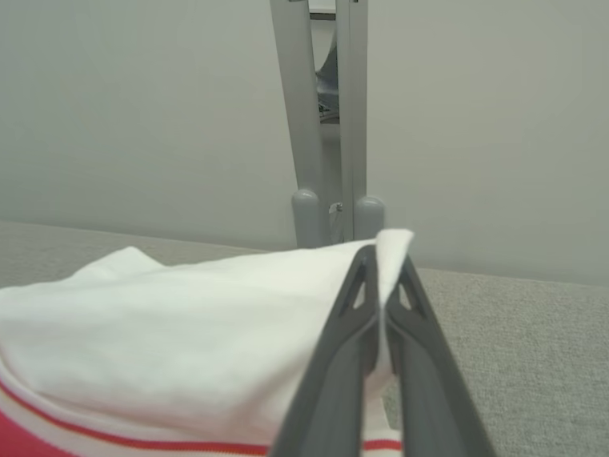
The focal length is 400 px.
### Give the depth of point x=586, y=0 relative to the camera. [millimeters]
That's 315 millimeters.

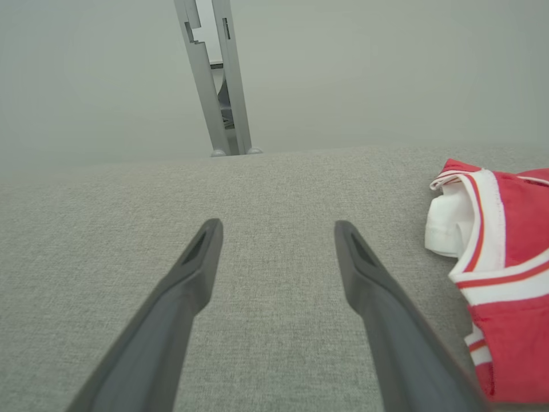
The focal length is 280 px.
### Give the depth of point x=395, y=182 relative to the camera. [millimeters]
That's 277 millimeters.

